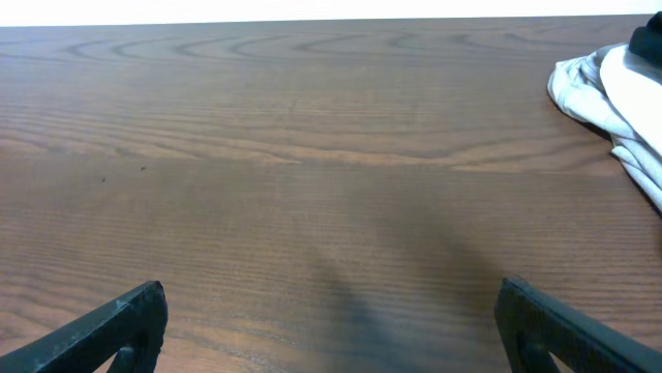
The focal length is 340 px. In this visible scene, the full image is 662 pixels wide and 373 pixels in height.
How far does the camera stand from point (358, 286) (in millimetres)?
234

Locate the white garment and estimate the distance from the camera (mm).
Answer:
(606, 88), 317 mm

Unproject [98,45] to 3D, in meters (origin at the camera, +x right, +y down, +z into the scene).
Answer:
(-0.380, -0.232, 0.551)

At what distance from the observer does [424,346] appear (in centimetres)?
20.5

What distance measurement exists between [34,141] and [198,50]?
0.245 metres

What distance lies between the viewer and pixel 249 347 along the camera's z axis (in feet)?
0.692

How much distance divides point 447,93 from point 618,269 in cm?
23.5

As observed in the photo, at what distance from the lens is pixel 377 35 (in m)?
0.502

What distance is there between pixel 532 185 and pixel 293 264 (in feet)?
0.696

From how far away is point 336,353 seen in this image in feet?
0.673

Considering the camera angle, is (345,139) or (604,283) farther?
(345,139)

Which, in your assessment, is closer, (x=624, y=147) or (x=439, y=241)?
(x=439, y=241)

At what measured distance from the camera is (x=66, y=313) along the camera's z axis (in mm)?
234

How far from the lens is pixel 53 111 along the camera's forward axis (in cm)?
41.9

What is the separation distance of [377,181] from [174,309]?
7.40 inches

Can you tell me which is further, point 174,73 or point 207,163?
point 174,73

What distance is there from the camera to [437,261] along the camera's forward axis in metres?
0.244

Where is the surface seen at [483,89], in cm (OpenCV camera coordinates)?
(18.1, -11.0, 38.8)

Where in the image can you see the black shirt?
[648,41]
